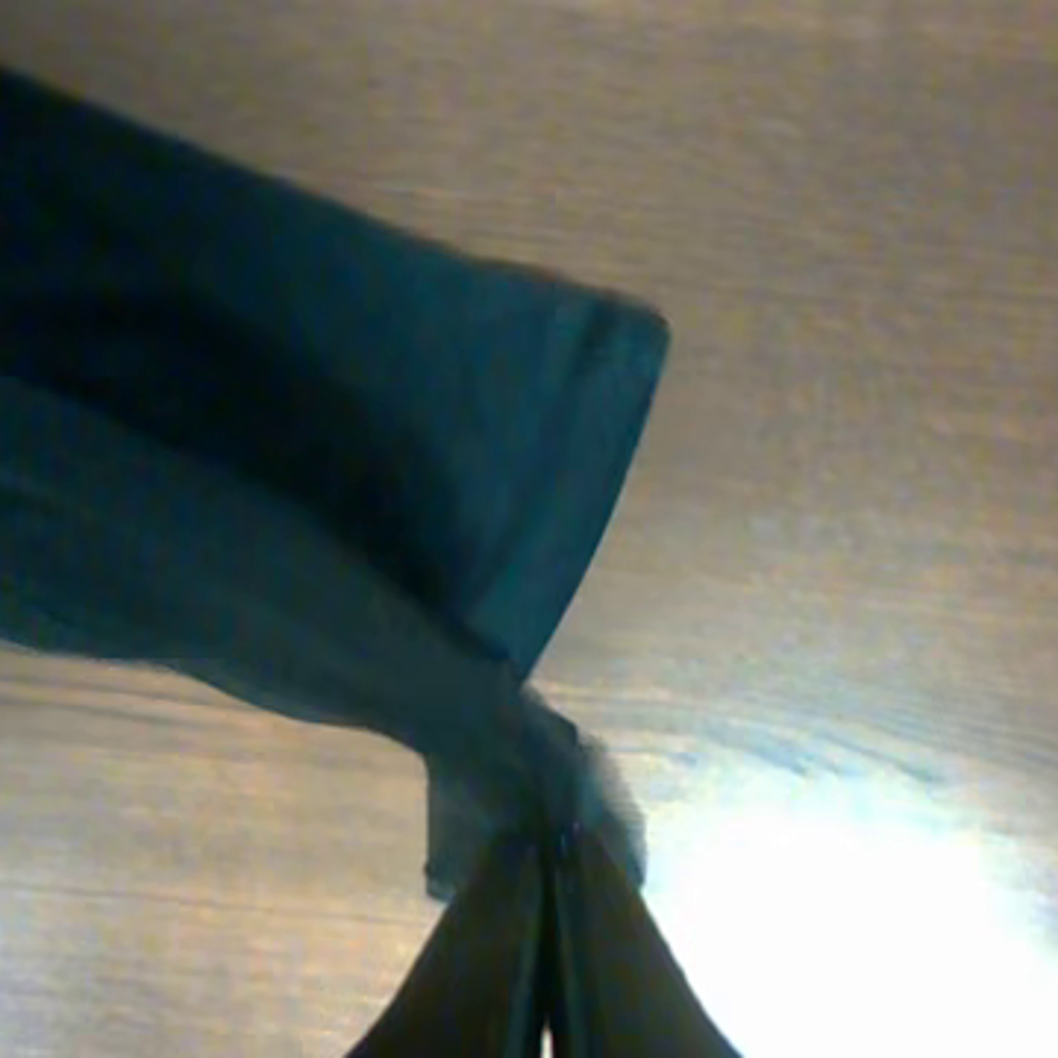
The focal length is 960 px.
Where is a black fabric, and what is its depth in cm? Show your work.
Location: (63, 398)
Edges: (40, 647), (206, 158)
Apparent size = √((206 - 40)² + (647 - 158)²) = 516 px
Real size ≈ 18.7 cm
Distance = focal length · real size / apparent size = 960 · 18.7 / 516 = 34.8 cm
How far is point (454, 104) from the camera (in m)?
0.35
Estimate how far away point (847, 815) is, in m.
0.36
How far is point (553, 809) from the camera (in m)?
0.36
